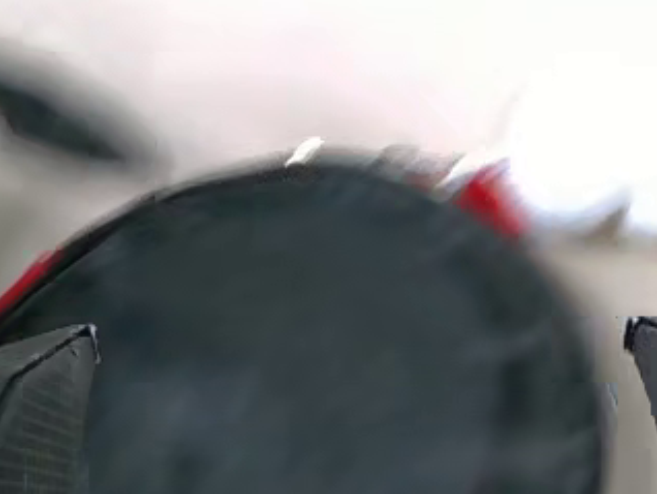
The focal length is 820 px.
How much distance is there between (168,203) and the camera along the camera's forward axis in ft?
0.830

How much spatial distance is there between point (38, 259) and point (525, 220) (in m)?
0.156

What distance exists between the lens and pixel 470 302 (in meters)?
0.219

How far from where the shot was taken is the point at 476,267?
8.81 inches

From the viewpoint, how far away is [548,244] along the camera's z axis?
9.11 inches

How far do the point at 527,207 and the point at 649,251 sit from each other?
34mm

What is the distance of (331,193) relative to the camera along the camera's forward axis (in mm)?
245

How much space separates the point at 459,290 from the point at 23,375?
0.157m

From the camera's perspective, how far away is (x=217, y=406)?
0.712 ft

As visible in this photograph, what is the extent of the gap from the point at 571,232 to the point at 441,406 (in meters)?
0.064

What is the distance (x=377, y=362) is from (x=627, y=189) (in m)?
0.083

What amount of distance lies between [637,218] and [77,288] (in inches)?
6.30

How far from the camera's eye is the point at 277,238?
0.792ft

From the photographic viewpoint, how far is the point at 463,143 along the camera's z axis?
0.261m

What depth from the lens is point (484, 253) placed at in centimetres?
22.5

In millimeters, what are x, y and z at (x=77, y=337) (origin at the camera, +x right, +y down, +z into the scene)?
(-31, 11, 97)

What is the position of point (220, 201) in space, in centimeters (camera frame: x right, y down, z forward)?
(-3.3, -1.4, 25.0)

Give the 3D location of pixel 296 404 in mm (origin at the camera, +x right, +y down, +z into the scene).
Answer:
(-9, 42, 215)
